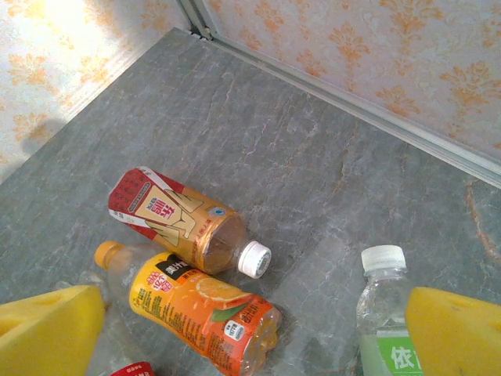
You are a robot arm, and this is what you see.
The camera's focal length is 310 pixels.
**Question:** After a 90-degree clockwise rotation of the image, is the red-and-gold labelled bottle at 179,220 positioned above or below the green-labelled bottle at 383,313?
**Answer:** Above.

**Question:** Is the strip of image to the left of the green-labelled bottle at 383,313 narrower than the strip to its right?
**Answer:** No.

